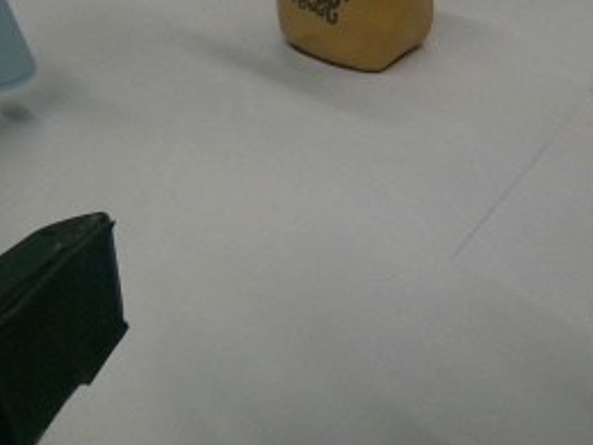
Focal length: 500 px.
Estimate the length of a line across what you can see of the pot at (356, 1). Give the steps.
True size: about 8.2 cm
Edge pixels: (277, 7), (432, 7)
Size in the image = 432 - 277 = 155 px
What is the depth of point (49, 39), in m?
0.306
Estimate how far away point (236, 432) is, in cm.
12.7
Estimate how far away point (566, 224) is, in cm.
17.5
